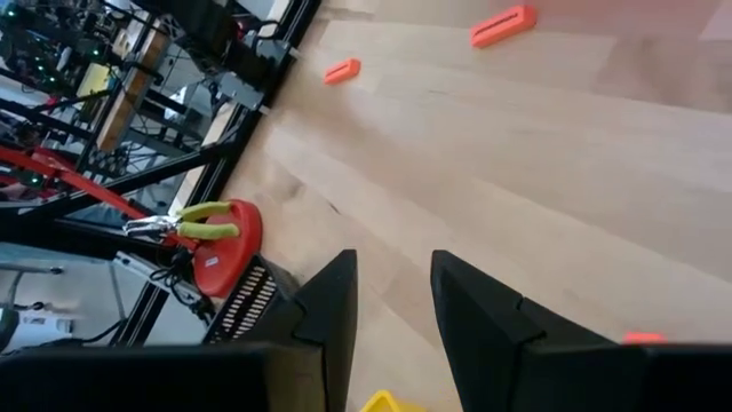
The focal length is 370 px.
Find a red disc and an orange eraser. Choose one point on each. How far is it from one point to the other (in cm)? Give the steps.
Red disc: pixel (222, 255), depth: about 52.5 cm
Orange eraser: pixel (347, 69), depth: about 49.4 cm
Gap across the image: about 30.9 cm
Depth gap = 52.5 - 49.4 = 3.1 cm
Straight-line distance = sqrt(gap across the image^2 + depth gap^2) = sqrt(30.9^2 + 3.1^2) = 31.1 cm
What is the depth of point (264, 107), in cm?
61.8
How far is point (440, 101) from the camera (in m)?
0.38
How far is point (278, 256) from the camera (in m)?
0.48
